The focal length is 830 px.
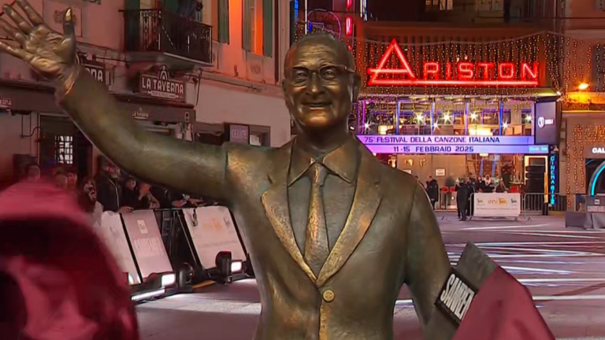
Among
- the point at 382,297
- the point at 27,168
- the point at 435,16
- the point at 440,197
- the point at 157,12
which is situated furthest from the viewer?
the point at 435,16

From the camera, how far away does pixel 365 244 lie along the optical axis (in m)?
2.24

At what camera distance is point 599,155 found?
32625 millimetres

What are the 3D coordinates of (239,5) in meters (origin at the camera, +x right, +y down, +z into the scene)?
(-1.50, -3.87, 19.64)

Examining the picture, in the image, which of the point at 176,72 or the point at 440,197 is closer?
the point at 176,72

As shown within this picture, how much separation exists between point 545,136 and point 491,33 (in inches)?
186

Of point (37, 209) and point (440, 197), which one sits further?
point (440, 197)

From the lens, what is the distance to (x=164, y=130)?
55.7 feet

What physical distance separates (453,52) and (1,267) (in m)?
31.6

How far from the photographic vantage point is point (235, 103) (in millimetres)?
19578

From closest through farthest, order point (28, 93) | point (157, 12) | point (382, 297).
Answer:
point (382, 297) → point (28, 93) → point (157, 12)

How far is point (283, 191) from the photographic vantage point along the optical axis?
7.59 ft

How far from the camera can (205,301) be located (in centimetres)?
1089

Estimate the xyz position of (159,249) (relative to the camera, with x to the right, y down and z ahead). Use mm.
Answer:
(-1936, 1083, 11273)

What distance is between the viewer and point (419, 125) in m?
33.3

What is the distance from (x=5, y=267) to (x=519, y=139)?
3148 centimetres

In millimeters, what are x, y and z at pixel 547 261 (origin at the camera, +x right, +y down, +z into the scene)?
(4674, 1748, 15859)

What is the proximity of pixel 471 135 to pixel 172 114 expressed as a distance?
61.5ft

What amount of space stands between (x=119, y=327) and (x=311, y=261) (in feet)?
4.47

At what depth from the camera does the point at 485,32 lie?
109ft

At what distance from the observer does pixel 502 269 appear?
5.64 feet

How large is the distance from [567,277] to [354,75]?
40.1 feet
